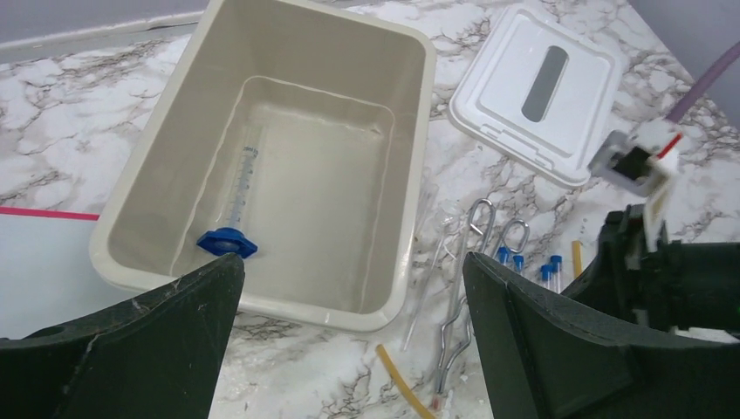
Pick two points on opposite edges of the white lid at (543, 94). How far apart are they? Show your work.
Actual size ≈ 21.1 cm
Edge pixels: (476, 57), (603, 127)
Size in pixels = √((603 − 476)² + (127 − 57)²) = 145 px
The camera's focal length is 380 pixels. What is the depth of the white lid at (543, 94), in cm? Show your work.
Depth = focal length × actual size / size in pixels = 380 × 21.1 / 145 = 55.3 cm
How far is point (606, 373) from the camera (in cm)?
6.2
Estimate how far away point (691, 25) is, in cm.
65.6
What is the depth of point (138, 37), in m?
0.486
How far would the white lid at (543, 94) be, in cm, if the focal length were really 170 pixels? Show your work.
Depth = focal length × actual size / size in pixels = 170 × 21.1 / 145 = 24.7 cm
